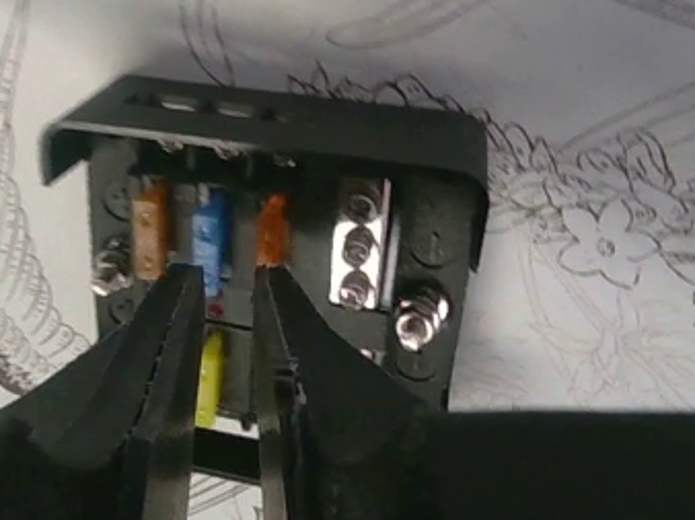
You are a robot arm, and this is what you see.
Question: Which is farther from the spot the photo was taken from, pixel (192,282) or pixel (377,3)?
Answer: pixel (377,3)

Question: What is the distance between pixel (155,11) and pixel (377,3), measured point to point (m)? Round it. Number only.
Answer: 0.05

Question: depth of pixel (155,11)
In m, please. Round it. Number only.
Answer: 0.17

Question: Would you say pixel (83,278) or pixel (471,247) is farther from the camera?
Answer: pixel (83,278)

